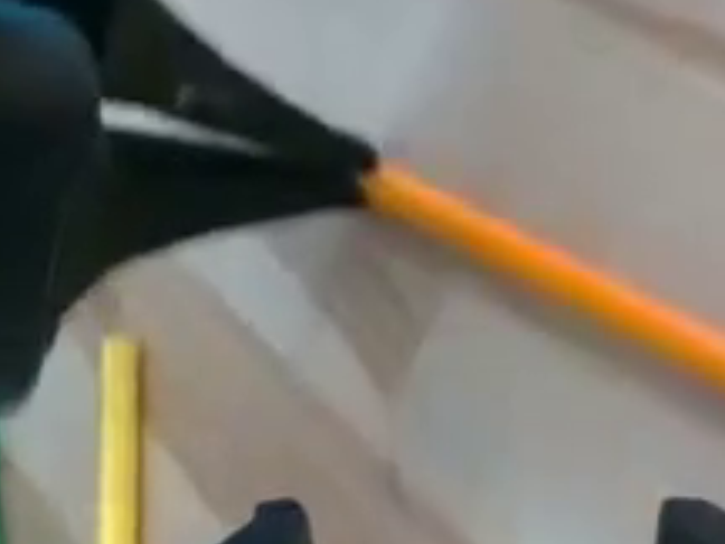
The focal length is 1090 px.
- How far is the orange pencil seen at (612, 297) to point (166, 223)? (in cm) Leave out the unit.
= 8.1
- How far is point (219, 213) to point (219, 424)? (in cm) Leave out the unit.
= 7.2
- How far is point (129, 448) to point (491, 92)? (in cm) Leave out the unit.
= 13.2
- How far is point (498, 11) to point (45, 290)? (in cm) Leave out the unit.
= 11.8
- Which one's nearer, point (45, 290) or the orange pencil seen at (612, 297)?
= point (45, 290)
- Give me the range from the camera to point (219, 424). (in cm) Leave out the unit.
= 26.2
